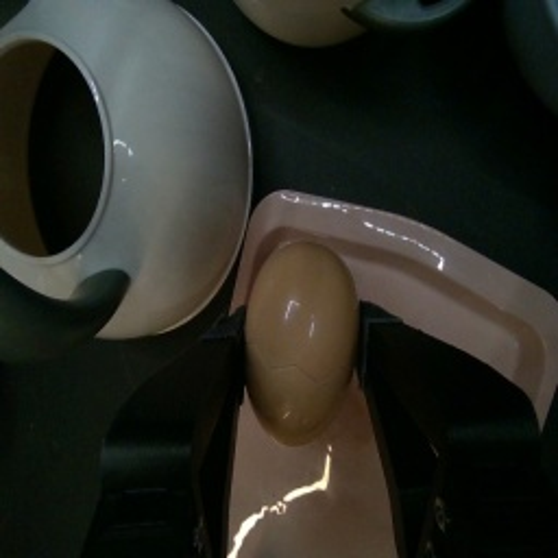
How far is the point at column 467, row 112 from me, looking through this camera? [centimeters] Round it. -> The camera is 18 centimeters from the point at column 467, row 112.
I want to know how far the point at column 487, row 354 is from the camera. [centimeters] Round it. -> Its depth is about 18 centimeters.
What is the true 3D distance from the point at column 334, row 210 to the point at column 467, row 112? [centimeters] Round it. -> The distance is about 8 centimeters.
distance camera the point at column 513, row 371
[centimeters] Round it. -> I'd say 18 centimeters.
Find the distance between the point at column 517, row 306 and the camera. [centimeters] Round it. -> About 17 centimeters.
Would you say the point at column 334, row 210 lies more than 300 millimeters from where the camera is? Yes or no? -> no
